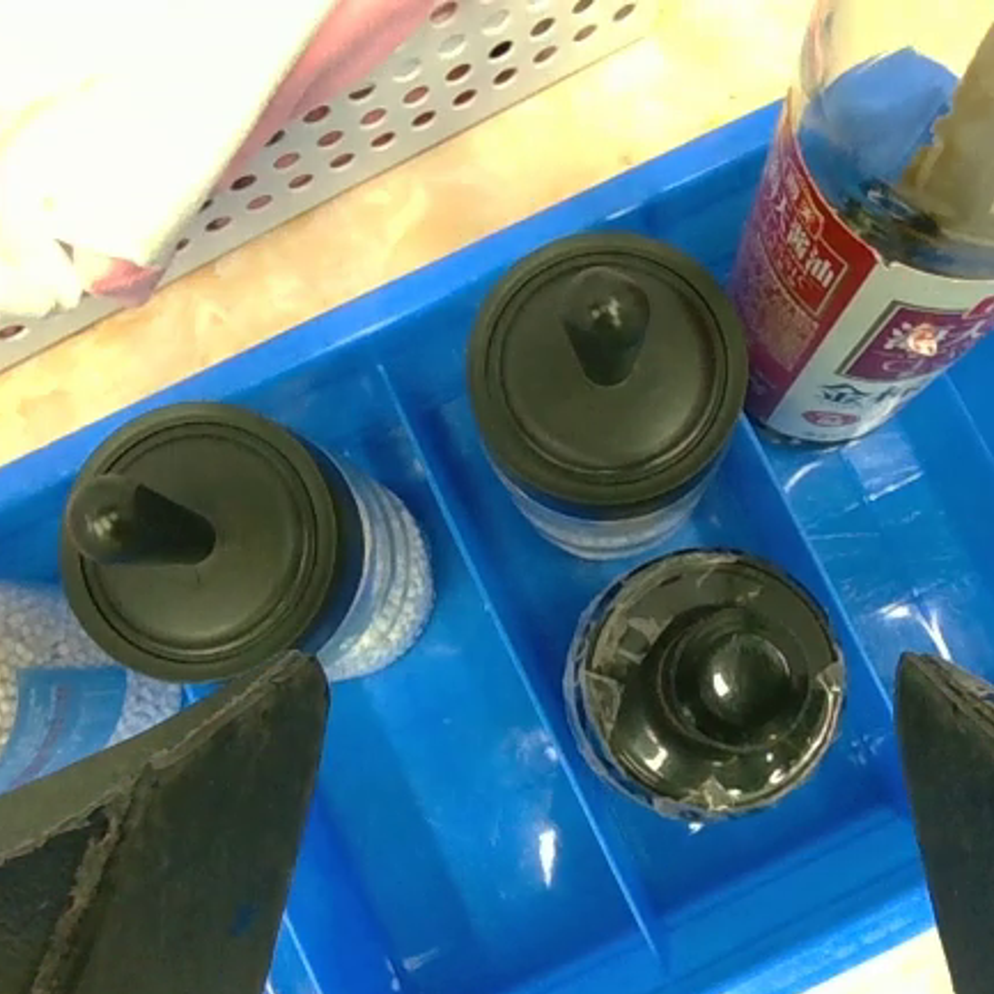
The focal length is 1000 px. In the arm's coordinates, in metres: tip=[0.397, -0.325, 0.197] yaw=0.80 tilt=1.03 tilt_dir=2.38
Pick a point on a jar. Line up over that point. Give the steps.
Jar: at (242, 549)
Spot straight below the gripper: (610, 689)
Gap right in the picture ≈ -0.079 m
Gap up in the picture ≈ 0.029 m
Picture right, in the arm's axes = (cos(yaw), sin(yaw)) = (cos(0.80), sin(0.80)) = (0.697, 0.717)
Picture up, in the arm's axes = (-sin(yaw), cos(yaw)) = (-0.717, 0.697)
Move = gap right * picture right + gap up * picture up = -0.079 * (0.697, 0.717) + 0.029 * (-0.717, 0.697) = (-0.076, -0.036) m
Target = tip + move = (0.397, -0.325) + (-0.076, -0.036) = (0.321, -0.361) m
Length of the move = sqrt((-0.076)^2 + (-0.036)^2) = 0.084 m
Lined up before moving (within 0.02 m)? 0.084 >= 0.02, so no
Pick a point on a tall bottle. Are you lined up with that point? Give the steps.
Tall bottle: at (985, 115)
Spot straight below the gripper: (610, 689)
Gap right in the picture ≈ 0.056 m
Gap up in the picture ≈ 0.082 m
Picture right, in the arm's axes = (cos(yaw), sin(yaw)) = (cos(0.80), sin(0.80)) = (0.697, 0.717)
Picture up, in the arm's axes = (-sin(yaw), cos(yaw)) = (-0.717, 0.697)
Move = gap right * picture right + gap up * picture up = 0.056 * (0.697, 0.717) + 0.082 * (-0.717, 0.697) = (-0.020, 0.097) m
Target = tip + move = (0.397, -0.325) + (-0.020, 0.097) = (0.377, -0.228) m
Length of the move = sqrt((-0.020)^2 + 0.097^2) = 0.099 m
Lined up (within 0.02 m)? 0.099 >= 0.02, so no
